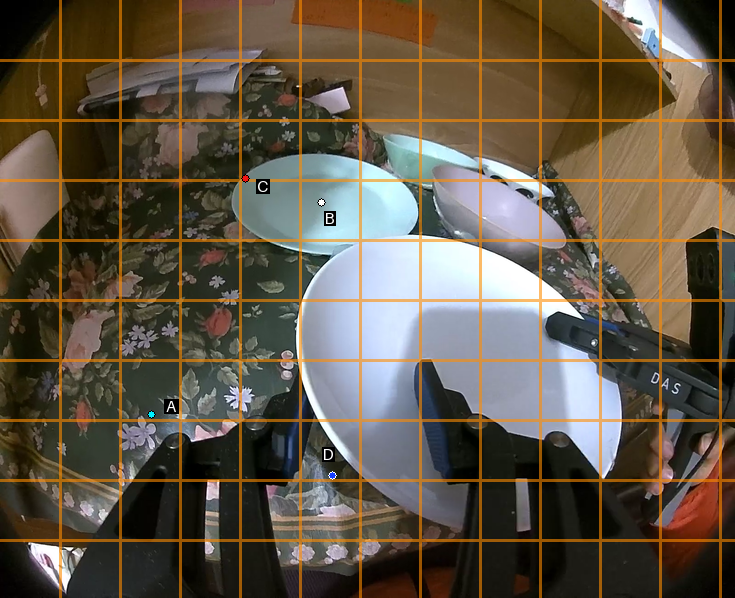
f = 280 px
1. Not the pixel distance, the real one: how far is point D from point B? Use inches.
9.6
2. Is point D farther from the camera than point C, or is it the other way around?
point C
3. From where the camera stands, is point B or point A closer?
point A
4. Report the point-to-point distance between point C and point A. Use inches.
9.4
